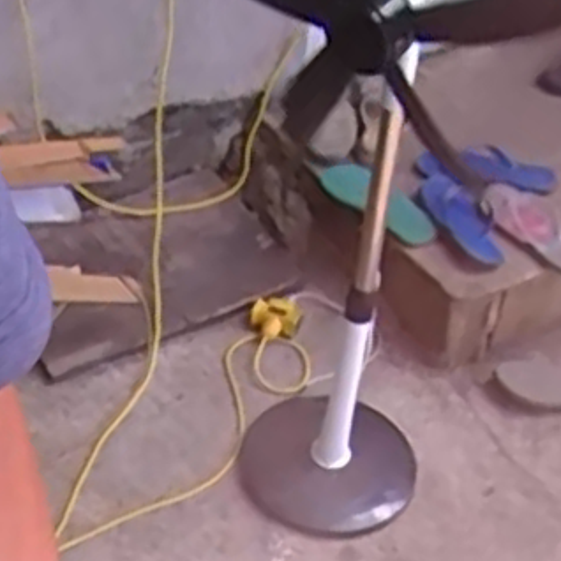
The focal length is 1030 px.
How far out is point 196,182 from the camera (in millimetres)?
2150

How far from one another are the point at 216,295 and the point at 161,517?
50.9 cm

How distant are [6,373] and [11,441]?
10.5 cm

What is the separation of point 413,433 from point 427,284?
0.845 ft

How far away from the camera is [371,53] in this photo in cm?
108.5

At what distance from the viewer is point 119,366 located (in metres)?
1.765

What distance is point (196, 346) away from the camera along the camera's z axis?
1.809 metres

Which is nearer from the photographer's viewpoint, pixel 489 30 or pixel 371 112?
pixel 489 30

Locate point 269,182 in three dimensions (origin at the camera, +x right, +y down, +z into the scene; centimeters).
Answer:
(-2.5, -19.1, 210.3)

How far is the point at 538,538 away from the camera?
1583mm

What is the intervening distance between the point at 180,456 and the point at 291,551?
0.248 meters

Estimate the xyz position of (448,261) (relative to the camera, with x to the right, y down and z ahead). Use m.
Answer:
(0.287, -0.028, 1.826)

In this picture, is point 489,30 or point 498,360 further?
point 498,360

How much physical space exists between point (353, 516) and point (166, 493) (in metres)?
0.297

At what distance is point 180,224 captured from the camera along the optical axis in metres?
2.001

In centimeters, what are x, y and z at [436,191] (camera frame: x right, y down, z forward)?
(28.1, -15.7, 194.4)

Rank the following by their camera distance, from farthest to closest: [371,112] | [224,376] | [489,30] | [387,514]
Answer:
[371,112], [224,376], [387,514], [489,30]

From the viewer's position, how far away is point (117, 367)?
1.766m

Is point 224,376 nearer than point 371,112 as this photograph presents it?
Yes

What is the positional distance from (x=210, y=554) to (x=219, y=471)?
0.447 ft

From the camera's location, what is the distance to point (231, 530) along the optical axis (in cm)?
153.7

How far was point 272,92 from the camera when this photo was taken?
6.833 ft

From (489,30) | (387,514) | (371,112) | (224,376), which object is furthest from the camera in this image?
(371,112)
